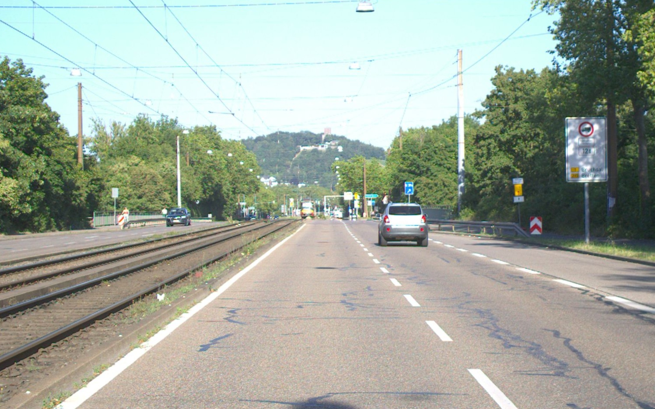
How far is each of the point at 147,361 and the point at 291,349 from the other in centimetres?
197

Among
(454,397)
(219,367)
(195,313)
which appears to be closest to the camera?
(454,397)

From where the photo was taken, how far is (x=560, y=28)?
67.9 meters

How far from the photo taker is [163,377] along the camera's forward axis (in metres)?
13.6

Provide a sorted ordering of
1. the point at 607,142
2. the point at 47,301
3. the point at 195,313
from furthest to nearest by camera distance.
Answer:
the point at 607,142 → the point at 47,301 → the point at 195,313

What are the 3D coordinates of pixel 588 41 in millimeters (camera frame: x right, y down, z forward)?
(11011, -6842, 63618)

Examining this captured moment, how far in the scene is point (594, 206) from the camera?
2935 inches

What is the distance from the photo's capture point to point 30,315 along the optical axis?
73.3 ft

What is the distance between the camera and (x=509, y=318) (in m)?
20.9

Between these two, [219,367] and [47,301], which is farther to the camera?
[47,301]

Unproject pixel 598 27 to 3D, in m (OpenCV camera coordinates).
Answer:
(10.93, -7.12, 60.76)

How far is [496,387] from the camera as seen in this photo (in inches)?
510

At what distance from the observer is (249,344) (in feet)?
55.3

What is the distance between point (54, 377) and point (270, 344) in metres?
3.91

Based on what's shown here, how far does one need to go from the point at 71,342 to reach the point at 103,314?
5344 mm

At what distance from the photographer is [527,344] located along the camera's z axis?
56.1 ft

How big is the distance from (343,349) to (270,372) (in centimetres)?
243

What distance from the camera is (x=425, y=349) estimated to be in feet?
54.0

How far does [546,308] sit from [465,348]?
22.2 feet

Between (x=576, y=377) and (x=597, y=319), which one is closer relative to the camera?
(x=576, y=377)

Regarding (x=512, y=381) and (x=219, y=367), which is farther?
(x=219, y=367)

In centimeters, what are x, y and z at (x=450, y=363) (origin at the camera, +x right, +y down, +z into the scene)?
(122, 158, 1497)

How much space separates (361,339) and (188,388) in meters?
5.09
